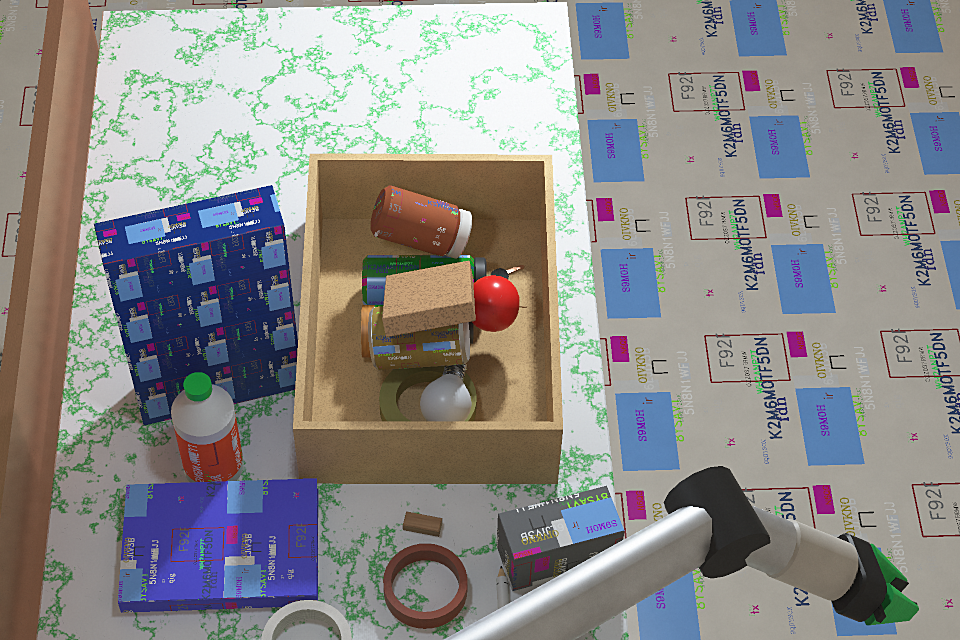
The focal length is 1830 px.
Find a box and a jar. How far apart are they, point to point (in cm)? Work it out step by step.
Box: at (203, 298), depth ≈ 200.2 cm
Jar: at (420, 222), depth ≈ 218.0 cm
Gap across the image ≈ 25.0 cm
Depth gap = 218.0 - 200.2 = 17.8 cm
Total distance = sqrt(gap across the image^2 + depth gap^2) = sqrt(25.0^2 + 17.8^2) = 30.7 cm
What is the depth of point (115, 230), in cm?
193.2
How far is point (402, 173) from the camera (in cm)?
227.3
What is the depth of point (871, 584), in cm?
167.0
